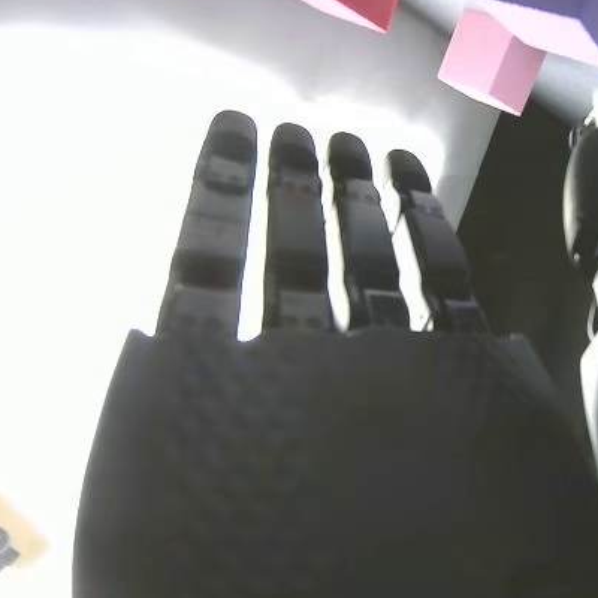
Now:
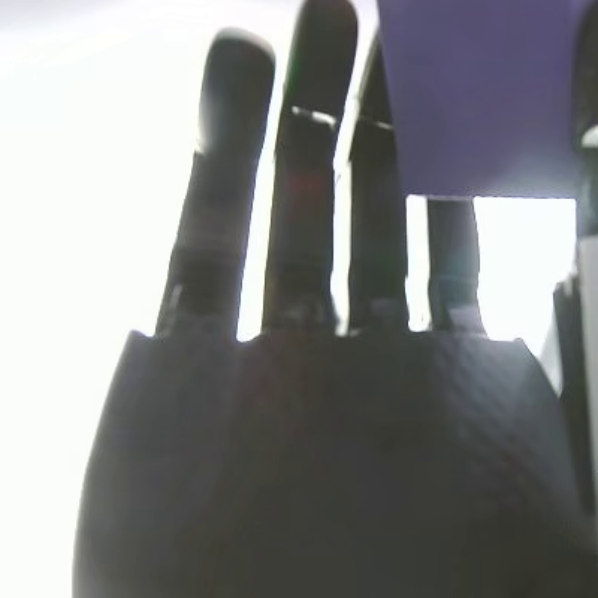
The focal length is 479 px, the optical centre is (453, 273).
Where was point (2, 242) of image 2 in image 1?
[9, 132]
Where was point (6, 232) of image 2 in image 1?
[14, 126]
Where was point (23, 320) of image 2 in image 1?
[4, 184]
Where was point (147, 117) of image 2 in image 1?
[116, 81]
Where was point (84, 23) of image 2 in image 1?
[95, 23]
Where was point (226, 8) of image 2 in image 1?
[176, 32]
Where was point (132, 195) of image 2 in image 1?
[95, 124]
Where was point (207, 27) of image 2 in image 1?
[163, 40]
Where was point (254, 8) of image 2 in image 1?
[193, 36]
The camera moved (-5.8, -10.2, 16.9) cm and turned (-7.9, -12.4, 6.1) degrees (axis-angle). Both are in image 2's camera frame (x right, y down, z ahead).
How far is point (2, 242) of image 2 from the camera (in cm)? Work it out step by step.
Same point in image 1: (9, 132)
Lens distortion: too large to triangulate
Depth ≈ 18.8 cm
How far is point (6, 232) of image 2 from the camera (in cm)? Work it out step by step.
Same point in image 1: (14, 126)
Lens distortion: too large to triangulate
Depth ≈ 18.7 cm
